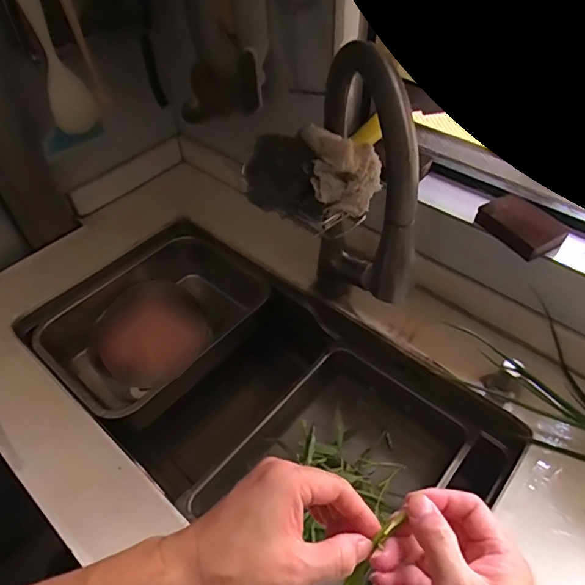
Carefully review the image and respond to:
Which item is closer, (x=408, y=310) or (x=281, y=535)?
(x=281, y=535)

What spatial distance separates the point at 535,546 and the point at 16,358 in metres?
0.714

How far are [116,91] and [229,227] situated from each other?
31.2 centimetres

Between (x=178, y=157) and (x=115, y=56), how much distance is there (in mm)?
263

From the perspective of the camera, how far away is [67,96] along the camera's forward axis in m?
0.709

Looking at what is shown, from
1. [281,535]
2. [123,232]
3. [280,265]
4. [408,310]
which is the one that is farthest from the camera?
[280,265]

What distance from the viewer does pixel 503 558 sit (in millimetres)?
287

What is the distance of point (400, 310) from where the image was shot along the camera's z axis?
0.714 meters

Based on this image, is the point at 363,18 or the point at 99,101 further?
the point at 99,101

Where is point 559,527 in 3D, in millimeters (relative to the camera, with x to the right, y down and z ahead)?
(294, 259, 513)

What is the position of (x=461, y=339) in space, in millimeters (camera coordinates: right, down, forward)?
(249, 69, 686)

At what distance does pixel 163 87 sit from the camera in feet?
2.785

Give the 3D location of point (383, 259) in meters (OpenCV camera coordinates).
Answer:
(0.088, -0.032, 0.448)

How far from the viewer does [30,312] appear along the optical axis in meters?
0.769

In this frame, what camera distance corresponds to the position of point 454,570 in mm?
270

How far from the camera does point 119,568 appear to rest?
0.278 m

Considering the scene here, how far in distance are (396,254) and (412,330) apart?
0.944ft

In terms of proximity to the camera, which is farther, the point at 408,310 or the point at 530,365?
the point at 408,310

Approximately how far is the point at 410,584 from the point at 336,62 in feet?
1.548

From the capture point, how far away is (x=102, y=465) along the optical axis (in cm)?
57.3

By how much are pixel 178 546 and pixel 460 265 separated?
0.544 metres

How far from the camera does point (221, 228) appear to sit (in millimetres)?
941

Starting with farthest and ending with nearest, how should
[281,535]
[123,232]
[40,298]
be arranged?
1. [123,232]
2. [40,298]
3. [281,535]
